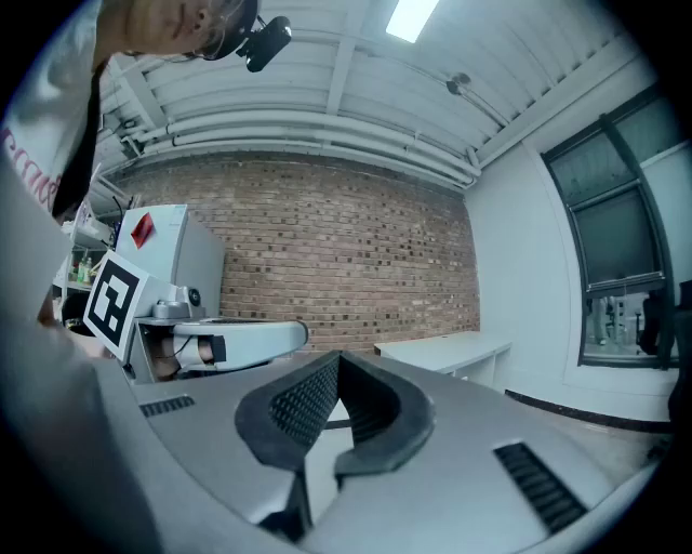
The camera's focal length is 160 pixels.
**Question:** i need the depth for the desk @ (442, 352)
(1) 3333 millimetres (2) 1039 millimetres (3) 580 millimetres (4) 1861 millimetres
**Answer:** (2) 1039 millimetres

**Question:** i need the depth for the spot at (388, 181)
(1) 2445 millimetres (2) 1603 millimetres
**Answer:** (2) 1603 millimetres

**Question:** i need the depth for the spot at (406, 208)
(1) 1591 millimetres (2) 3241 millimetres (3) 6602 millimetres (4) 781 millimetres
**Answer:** (1) 1591 millimetres

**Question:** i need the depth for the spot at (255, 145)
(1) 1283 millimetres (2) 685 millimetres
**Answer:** (1) 1283 millimetres

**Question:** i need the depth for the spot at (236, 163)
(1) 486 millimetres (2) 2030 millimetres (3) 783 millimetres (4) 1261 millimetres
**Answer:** (4) 1261 millimetres

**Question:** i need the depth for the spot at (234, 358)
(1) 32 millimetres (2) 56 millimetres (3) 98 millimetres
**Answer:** (3) 98 millimetres

